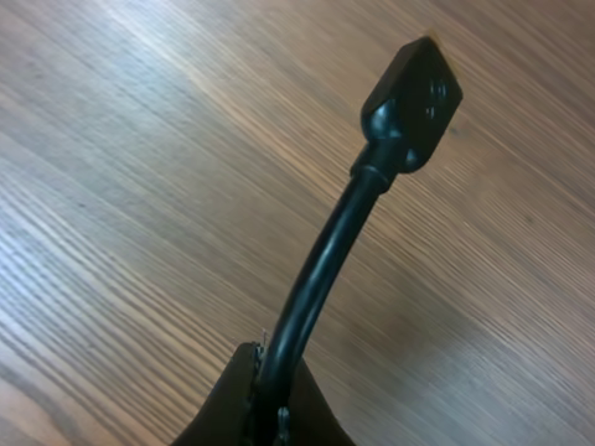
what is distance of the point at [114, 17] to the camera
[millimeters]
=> 252 mm.
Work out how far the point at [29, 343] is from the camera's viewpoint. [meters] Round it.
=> 0.27 m.
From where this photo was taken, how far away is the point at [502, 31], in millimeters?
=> 272 mm.
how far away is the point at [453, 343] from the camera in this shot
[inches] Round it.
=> 12 in.
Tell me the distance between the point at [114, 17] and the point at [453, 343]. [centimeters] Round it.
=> 32 cm.
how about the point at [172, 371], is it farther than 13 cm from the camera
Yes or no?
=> Yes.
